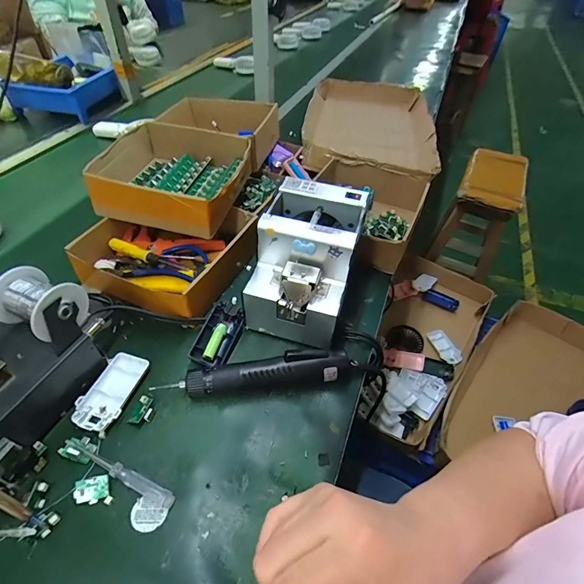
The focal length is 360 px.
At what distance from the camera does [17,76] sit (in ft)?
2.88

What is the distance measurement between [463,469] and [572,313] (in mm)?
1601

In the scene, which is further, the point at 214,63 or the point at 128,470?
the point at 214,63

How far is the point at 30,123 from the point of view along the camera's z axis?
3.213ft

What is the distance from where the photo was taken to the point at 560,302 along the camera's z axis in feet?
5.32

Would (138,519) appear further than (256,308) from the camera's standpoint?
No

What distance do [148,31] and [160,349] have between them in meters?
1.28

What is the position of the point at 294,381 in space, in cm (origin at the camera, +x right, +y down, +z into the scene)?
(0.2, 10.9, 43.5)

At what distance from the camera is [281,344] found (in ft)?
1.62

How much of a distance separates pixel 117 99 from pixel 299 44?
874 mm

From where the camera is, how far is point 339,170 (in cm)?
72.9

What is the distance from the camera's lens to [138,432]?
40.4cm

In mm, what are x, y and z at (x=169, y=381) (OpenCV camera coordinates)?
(-152, 111, 447)

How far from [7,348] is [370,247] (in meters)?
0.48

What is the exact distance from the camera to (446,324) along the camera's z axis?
969 millimetres

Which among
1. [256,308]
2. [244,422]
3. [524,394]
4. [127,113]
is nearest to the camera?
[244,422]

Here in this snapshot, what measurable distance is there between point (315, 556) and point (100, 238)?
0.53 meters

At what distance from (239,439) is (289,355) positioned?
0.11m

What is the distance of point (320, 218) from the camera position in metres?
0.50

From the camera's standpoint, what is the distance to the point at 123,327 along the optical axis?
1.633 feet

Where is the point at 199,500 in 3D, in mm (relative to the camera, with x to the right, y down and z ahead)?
(-93, 210, 361)

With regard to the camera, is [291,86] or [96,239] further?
[291,86]

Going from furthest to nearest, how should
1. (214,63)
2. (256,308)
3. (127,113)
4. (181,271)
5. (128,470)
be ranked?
(214,63) > (127,113) > (181,271) > (256,308) > (128,470)
